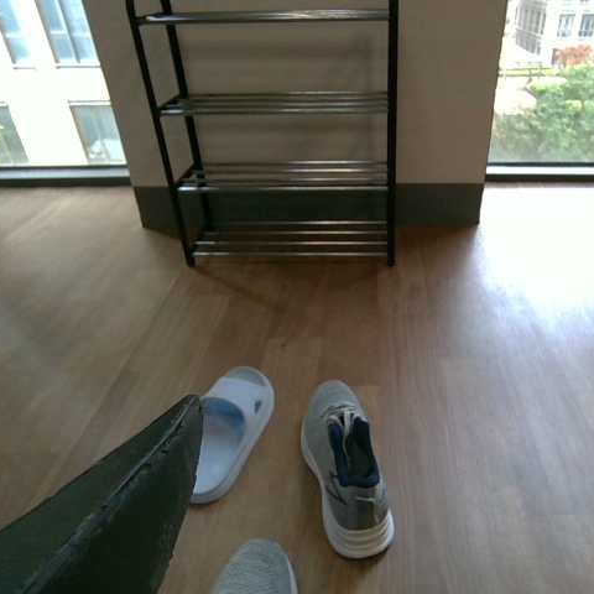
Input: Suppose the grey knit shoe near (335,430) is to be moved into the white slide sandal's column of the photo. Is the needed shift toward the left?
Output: yes
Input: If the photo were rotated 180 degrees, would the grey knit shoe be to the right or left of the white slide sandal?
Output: left
